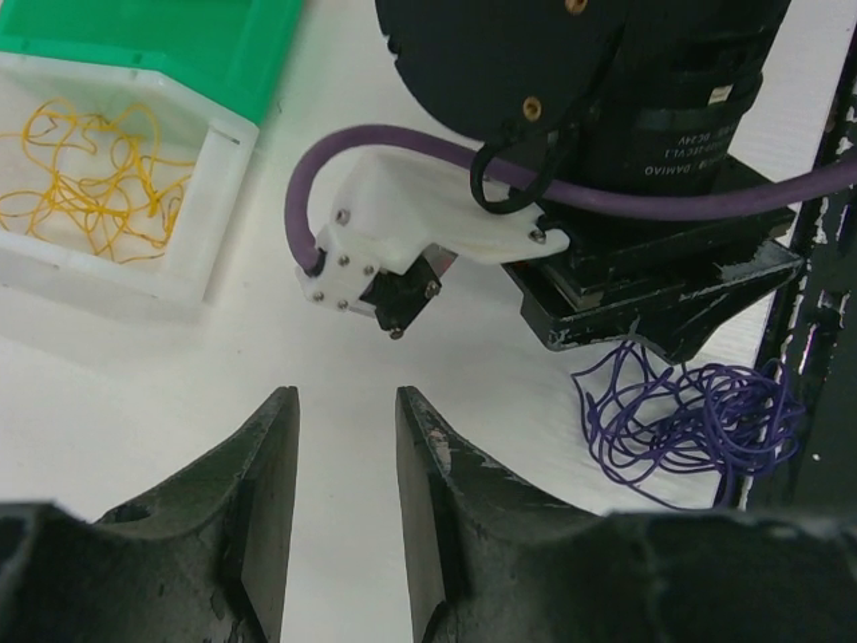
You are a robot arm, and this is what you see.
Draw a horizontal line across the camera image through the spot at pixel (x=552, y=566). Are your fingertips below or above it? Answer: Above.
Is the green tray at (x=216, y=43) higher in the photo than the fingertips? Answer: Yes.
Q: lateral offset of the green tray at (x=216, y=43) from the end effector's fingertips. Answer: Left by 3.6 inches.
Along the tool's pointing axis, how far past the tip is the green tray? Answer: Approx. 13.0 inches.
